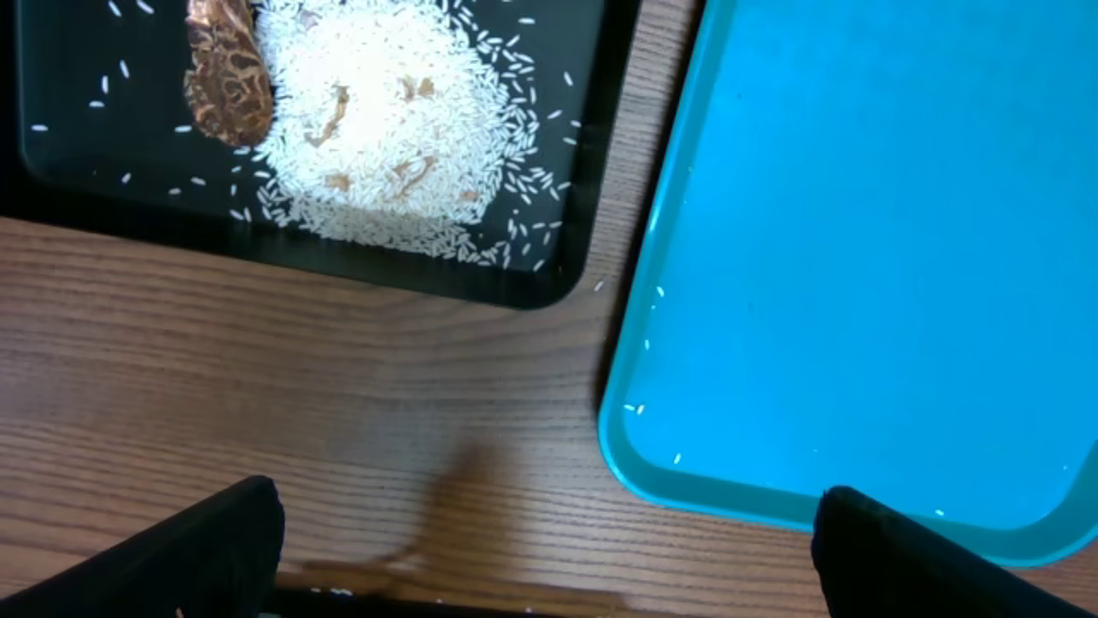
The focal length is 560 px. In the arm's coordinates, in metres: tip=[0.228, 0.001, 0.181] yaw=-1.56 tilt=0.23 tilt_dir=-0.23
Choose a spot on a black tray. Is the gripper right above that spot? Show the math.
Black tray: pixel (115, 139)
Spot straight below the gripper: (529, 301)
Offset right in the picture ≈ -0.188 m
Offset up in the picture ≈ 0.071 m
Picture right, in the arm's axes = (cos(yaw), sin(yaw)) = (cos(-1.56), sin(-1.56)) = (0.011, -1.000)
Picture up, in the arm's axes = (-sin(yaw), cos(yaw)) = (1.000, 0.011)
Move = offset right × picture right + offset up × picture up = -0.188 × (0.011, -1.000) + 0.071 × (1.000, 0.011) = (0.069, 0.189) m
Goal = tip + move = (0.228, 0.001) + (0.069, 0.189) = (0.297, 0.190) m
Distance to move = √(0.069² + 0.189²) = 0.201 m
Lined up (within 0.02 m)? 0.201 ≥ 0.02, so no
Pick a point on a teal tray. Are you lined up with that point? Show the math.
Teal tray: pixel (860, 342)
Spot straight below the gripper: (529, 301)
Offset right in the picture ≈ 0.177 m
Offset up in the picture ≈ -0.028 m
Picture right, in the arm's axes = (cos(yaw), sin(yaw)) = (cos(-1.56), sin(-1.56)) = (0.011, -1.000)
Picture up, in the arm's axes = (-sin(yaw), cos(yaw)) = (1.000, 0.011)
Move = offset right × picture right + offset up × picture up = 0.177 × (0.011, -1.000) + (-0.028) × (1.000, 0.011) = (-0.026, -0.177) m
Goal = tip + move = (0.228, 0.001) + (-0.026, -0.177) = (0.202, -0.176) m
Distance to move = √((-0.026)² + (-0.177)²) = 0.179 m
Lined up (within 0.02 m)? 0.179 ≥ 0.02, so no
